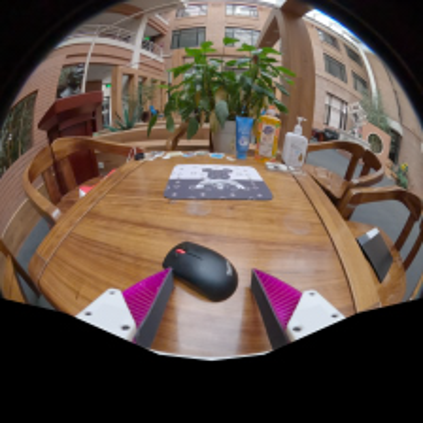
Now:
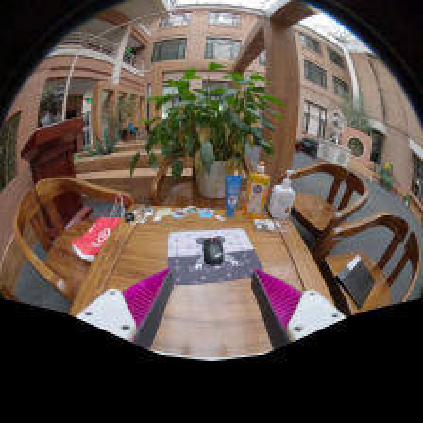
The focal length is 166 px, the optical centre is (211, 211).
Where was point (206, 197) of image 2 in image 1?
hidden
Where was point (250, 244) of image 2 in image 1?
[259, 177]
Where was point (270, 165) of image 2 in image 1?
hidden
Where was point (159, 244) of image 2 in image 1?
[163, 171]
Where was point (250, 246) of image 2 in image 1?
[259, 178]
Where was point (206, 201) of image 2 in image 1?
hidden
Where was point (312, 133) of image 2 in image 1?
[333, 125]
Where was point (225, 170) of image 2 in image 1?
hidden
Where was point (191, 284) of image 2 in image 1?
[188, 198]
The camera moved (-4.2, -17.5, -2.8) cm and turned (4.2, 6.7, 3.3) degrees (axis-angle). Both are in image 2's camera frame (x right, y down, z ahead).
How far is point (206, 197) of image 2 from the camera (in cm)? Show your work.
Match in image 1: hidden, so can't triangulate
Depth by eye ≈ 112.1 cm
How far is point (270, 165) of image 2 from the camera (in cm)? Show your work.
Match in image 1: hidden, so can't triangulate
Depth by eye ≈ 160.4 cm
